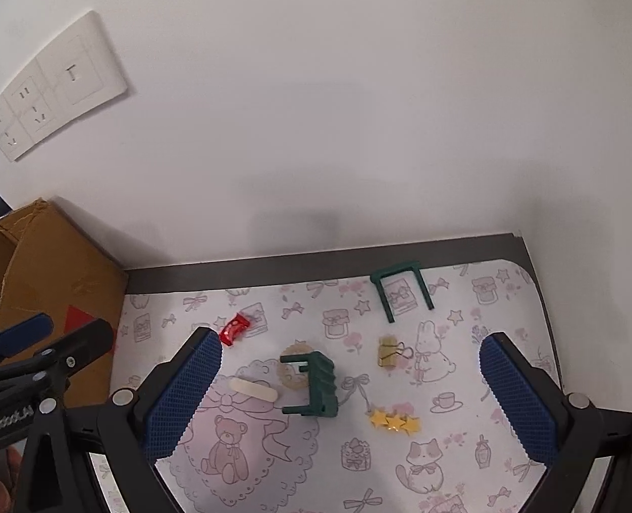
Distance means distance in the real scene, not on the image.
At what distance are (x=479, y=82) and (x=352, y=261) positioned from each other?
25.7 centimetres

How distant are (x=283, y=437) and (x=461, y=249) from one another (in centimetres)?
31.0

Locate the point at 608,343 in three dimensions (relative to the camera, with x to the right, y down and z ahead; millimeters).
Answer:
(267, 85, 182)

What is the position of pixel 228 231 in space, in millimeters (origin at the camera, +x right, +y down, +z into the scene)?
(-111, -31, 381)

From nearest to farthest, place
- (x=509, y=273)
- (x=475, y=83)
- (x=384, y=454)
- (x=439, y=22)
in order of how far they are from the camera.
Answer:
(x=439, y=22) < (x=475, y=83) < (x=384, y=454) < (x=509, y=273)

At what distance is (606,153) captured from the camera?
16.3cm

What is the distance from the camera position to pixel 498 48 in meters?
0.172

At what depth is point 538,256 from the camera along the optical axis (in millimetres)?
318

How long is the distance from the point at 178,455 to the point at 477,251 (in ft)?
1.507

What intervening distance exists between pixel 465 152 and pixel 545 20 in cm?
16.0

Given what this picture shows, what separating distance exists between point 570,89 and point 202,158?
1.159ft

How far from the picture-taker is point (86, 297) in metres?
0.358

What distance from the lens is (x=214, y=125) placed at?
0.250 meters

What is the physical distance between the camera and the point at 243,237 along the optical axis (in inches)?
15.45

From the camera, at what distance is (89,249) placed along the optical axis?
1.232 ft

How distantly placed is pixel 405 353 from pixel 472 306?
0.097 metres

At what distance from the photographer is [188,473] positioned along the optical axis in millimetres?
285

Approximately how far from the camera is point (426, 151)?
0.276m

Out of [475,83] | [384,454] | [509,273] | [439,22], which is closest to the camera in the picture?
[439,22]

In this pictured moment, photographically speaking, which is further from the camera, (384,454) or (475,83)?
(384,454)

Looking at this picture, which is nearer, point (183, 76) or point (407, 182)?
point (183, 76)

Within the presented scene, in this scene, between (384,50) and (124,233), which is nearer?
(384,50)

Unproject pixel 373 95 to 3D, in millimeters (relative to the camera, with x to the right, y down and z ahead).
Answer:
(45, -133, 230)
